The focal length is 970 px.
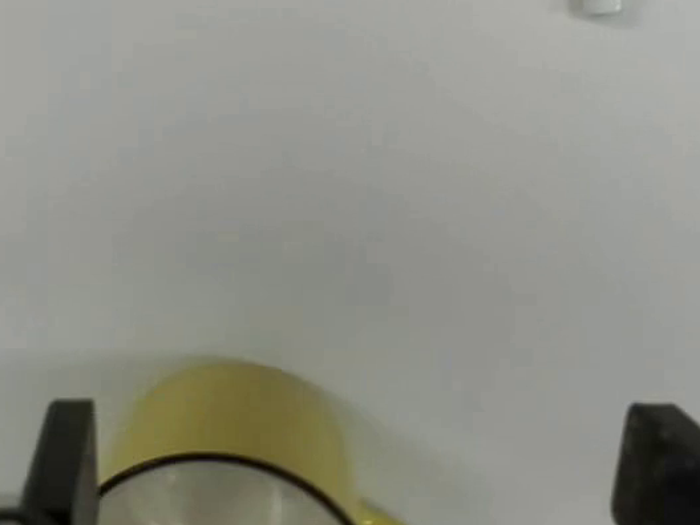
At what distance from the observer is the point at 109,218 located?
0.323m

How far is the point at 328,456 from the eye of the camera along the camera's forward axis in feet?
0.999

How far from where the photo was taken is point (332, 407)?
348 millimetres

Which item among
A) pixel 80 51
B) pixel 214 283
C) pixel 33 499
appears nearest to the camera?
pixel 33 499

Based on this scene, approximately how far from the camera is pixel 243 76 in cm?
31.1

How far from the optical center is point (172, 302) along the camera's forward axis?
33.2 cm

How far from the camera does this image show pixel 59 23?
0.992 feet

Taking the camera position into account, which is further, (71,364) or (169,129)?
(71,364)

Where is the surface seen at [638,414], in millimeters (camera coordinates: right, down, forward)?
(45, 25, 165)

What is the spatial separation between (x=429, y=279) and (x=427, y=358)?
0.028m

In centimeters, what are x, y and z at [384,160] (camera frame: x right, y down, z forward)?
(1.0, -3.3, 32.2)

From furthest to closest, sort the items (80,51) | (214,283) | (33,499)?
(214,283), (80,51), (33,499)

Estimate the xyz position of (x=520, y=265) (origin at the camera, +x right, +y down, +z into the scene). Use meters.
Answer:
(0.054, 0.001, 0.335)

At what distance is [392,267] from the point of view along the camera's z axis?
333 millimetres

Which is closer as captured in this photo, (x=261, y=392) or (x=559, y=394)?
(x=261, y=392)

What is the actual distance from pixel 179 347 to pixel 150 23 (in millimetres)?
110

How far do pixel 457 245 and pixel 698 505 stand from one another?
0.193 meters

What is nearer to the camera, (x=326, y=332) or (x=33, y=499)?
(x=33, y=499)

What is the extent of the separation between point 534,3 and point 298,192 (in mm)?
90

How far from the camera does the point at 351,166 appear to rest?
0.322 m

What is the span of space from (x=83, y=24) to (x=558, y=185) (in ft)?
0.522

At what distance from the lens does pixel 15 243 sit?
1.060 feet

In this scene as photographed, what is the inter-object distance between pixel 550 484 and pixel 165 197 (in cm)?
17.0
